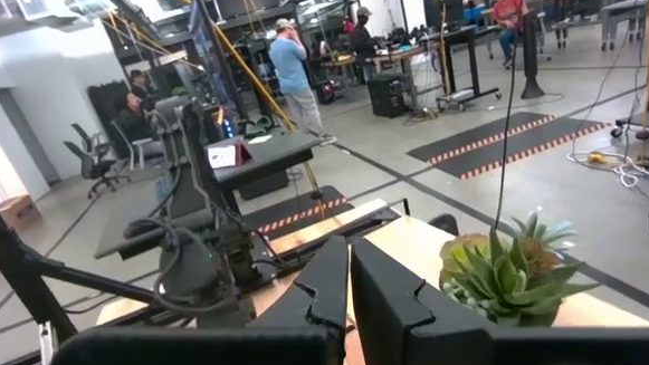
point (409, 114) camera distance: 495.7cm
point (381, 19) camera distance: 566.3cm
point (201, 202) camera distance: 52.5cm
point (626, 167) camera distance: 247.7cm
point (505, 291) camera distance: 29.0cm
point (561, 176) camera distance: 259.1cm
